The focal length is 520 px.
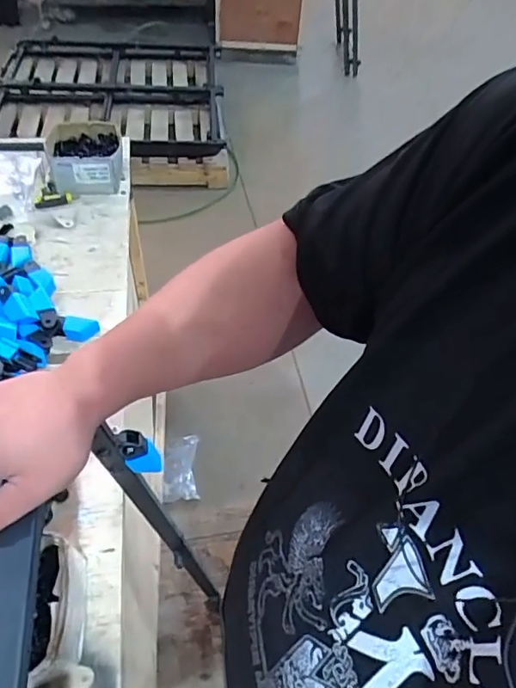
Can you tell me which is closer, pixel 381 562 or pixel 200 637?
pixel 381 562

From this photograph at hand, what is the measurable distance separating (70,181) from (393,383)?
1.067 metres

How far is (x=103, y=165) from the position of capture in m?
1.152

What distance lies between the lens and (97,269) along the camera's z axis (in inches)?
39.92

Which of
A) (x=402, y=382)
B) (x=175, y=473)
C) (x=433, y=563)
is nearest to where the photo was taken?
(x=433, y=563)

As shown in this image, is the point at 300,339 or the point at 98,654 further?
the point at 98,654

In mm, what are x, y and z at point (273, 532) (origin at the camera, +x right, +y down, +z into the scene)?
(11, 132, 365)

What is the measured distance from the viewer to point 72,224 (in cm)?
113.1

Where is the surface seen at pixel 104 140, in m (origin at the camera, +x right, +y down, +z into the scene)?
(-0.368, -0.487, 1.252)

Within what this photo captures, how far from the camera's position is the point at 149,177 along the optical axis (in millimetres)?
2724

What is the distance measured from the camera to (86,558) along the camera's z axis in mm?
665

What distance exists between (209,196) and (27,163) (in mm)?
1315

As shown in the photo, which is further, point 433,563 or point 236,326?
point 236,326

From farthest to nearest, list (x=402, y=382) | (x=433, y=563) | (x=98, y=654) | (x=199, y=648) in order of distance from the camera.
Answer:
(x=199, y=648) > (x=98, y=654) > (x=402, y=382) > (x=433, y=563)

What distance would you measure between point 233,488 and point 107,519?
0.875 meters

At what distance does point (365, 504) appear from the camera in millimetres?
294

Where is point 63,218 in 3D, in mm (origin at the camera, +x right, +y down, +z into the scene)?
(-425, -273, 1138)

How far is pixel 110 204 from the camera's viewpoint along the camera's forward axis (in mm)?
1155

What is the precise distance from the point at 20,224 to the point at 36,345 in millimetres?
417

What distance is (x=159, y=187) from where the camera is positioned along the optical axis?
273.8cm

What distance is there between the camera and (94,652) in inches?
23.66

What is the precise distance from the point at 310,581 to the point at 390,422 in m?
0.109

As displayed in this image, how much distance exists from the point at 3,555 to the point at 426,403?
1.002 feet
